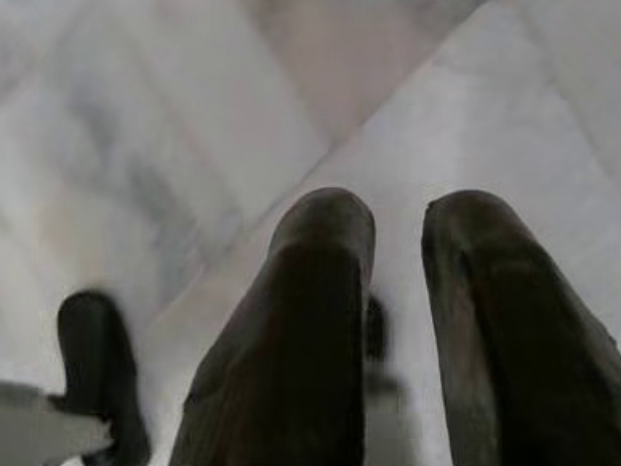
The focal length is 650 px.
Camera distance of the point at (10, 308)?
70.2 centimeters
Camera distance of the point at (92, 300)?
67.4 centimeters
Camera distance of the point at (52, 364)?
70.0 centimeters
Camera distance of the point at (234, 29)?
65.3 centimeters
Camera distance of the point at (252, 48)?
65.1 centimeters
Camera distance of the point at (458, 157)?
63.0 centimeters
